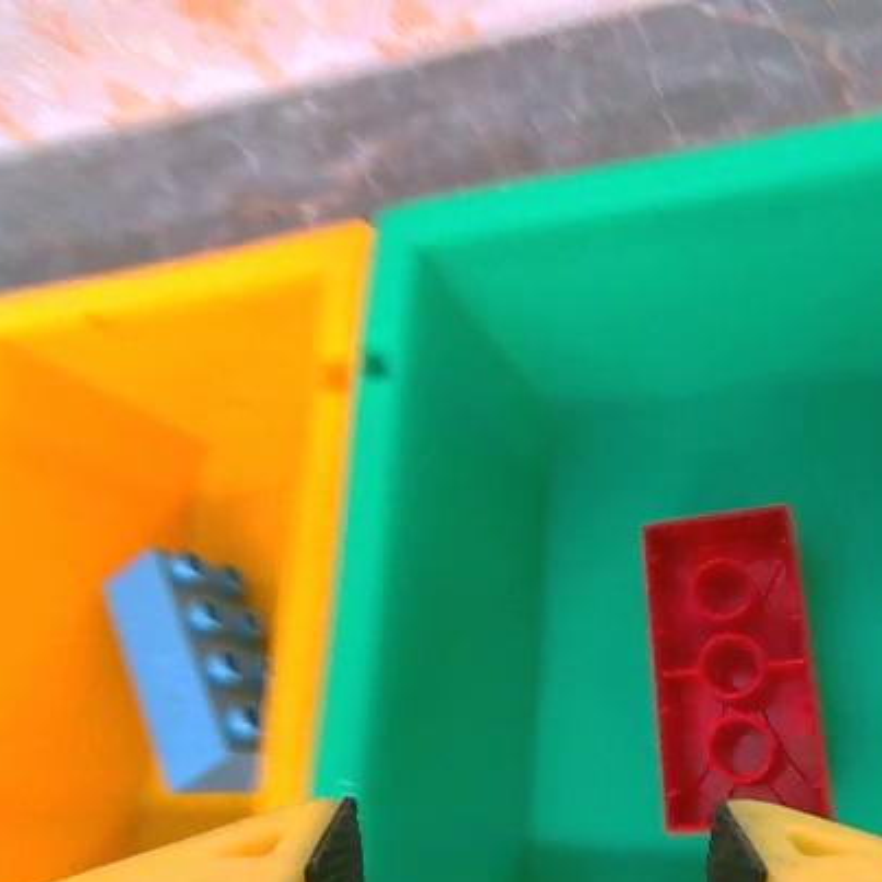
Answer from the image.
**Which side of the gripper, from the camera's view, would a correct description put the blue lego at pixel (x=184, y=629) on, left or right? Answer in JSON.**
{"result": "left"}

**Mirror this picture across its horizontal midline: is the chunky red block at pixel (x=729, y=635) now left or right of centre? Answer in JSON.**
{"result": "right"}

**A vertical partition drawn in the image halfway between the blue lego at pixel (x=184, y=629) and the chunky red block at pixel (x=729, y=635) splits the picture in two. Which part holds the blue lego at pixel (x=184, y=629): right or left? Answer in JSON.**
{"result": "left"}

